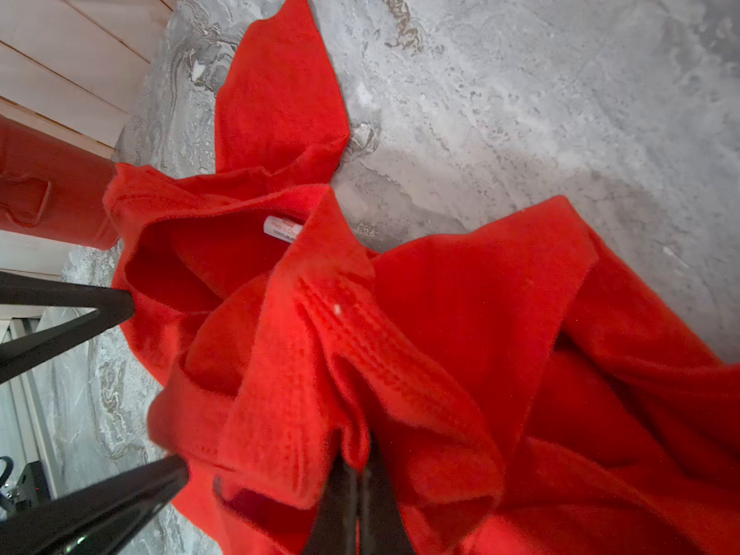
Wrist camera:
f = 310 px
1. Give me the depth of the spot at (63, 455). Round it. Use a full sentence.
From the lens, the spot at (63, 455) is about 31 centimeters away.
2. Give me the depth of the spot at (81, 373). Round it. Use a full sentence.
From the lens, the spot at (81, 373) is about 31 centimeters away.
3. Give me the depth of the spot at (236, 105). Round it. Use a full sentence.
From the lens, the spot at (236, 105) is about 21 centimeters away.
